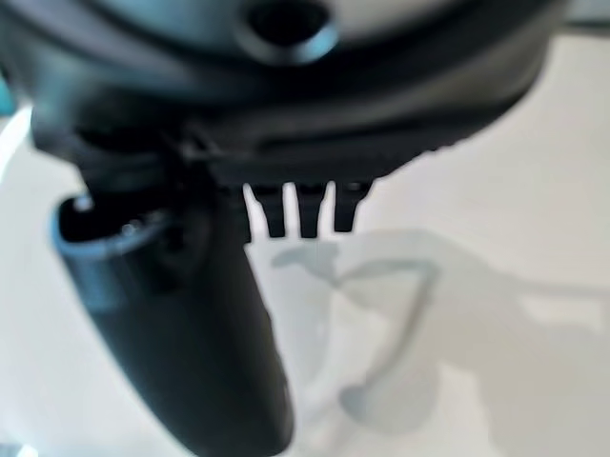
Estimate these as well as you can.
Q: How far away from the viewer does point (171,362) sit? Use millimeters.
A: roughly 68 millimeters
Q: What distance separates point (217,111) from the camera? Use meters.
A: roughly 0.048 meters
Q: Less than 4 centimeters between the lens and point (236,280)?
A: no
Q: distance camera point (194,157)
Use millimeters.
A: roughly 59 millimeters
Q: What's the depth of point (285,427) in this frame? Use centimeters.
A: roughly 9.8 centimeters
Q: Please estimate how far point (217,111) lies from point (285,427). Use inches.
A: roughly 3.9 inches
